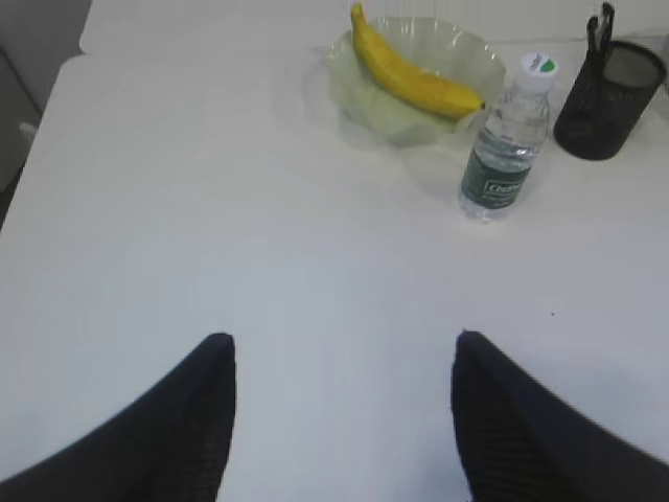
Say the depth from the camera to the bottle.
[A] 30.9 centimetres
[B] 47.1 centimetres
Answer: B
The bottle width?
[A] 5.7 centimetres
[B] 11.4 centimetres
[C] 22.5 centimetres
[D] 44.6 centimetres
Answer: A
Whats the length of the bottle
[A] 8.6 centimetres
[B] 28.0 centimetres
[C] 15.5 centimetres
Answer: C
